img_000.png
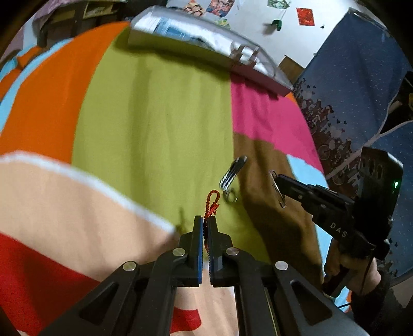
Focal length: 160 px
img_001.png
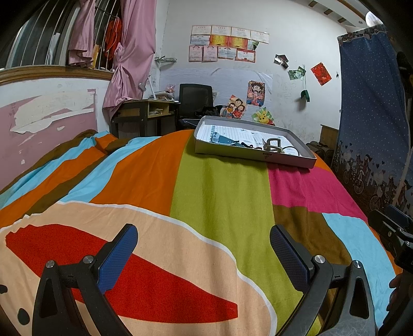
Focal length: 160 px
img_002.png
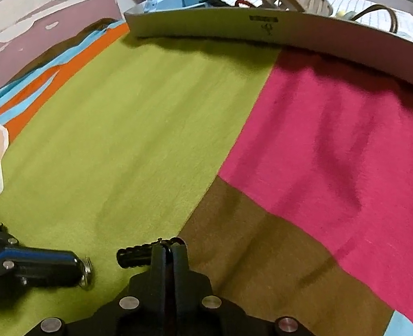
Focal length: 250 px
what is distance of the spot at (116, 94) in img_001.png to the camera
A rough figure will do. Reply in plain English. Along the camera's viewing axis, the spot at (116, 94) in img_001.png is 40 inches out.
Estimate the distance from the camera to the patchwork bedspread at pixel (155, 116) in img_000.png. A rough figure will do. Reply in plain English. The patchwork bedspread at pixel (155, 116) in img_000.png appears at a camera distance of 6 inches.
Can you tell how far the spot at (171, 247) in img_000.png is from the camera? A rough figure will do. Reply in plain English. The spot at (171, 247) in img_000.png has a depth from the camera of 4 inches.
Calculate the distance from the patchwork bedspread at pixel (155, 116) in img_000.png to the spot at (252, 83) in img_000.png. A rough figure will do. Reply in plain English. The patchwork bedspread at pixel (155, 116) in img_000.png and the spot at (252, 83) in img_000.png sit about 9 inches from each other.
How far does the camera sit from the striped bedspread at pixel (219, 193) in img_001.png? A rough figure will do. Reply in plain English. The striped bedspread at pixel (219, 193) in img_001.png is at a depth of 12 inches.
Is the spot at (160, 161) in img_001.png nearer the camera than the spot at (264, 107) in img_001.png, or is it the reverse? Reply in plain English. Comparing how far the spot at (160, 161) in img_001.png and the spot at (264, 107) in img_001.png are from the camera, the nearer is the spot at (160, 161) in img_001.png.
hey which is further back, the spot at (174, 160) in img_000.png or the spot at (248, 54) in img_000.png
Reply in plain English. Of the spot at (174, 160) in img_000.png and the spot at (248, 54) in img_000.png, the one sitting further away is the spot at (248, 54) in img_000.png.
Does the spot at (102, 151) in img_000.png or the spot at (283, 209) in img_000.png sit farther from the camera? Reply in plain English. Out of the spot at (102, 151) in img_000.png and the spot at (283, 209) in img_000.png, the one further from the camera is the spot at (283, 209) in img_000.png.
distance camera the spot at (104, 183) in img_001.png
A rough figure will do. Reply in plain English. Relative to the camera, the spot at (104, 183) in img_001.png sits at a depth of 14 inches.
